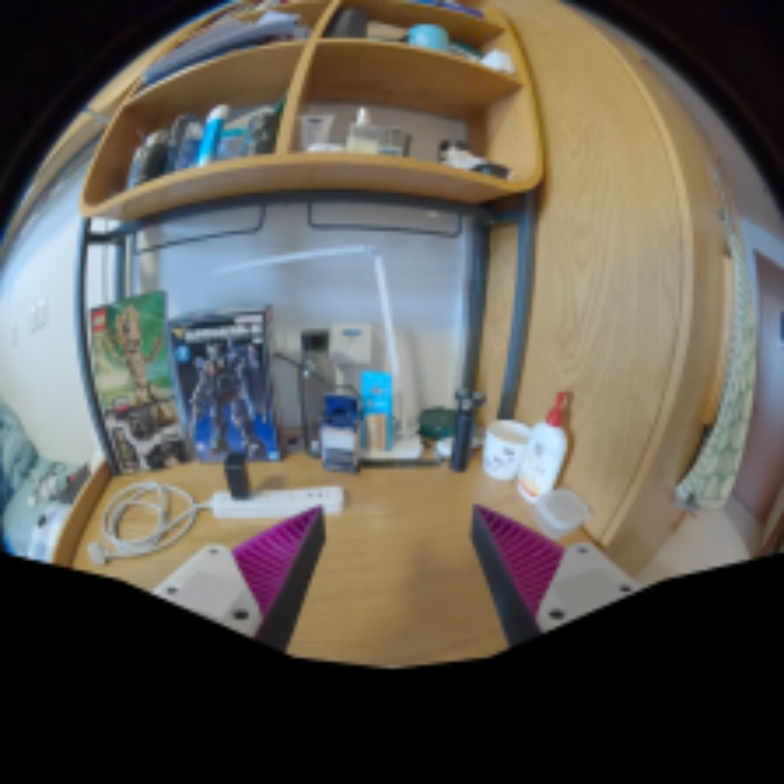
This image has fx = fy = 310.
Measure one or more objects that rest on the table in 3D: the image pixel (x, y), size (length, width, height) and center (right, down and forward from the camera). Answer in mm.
white power strip: [267, 502]; [223, 31, 28]; [-190, 186, 448] mm

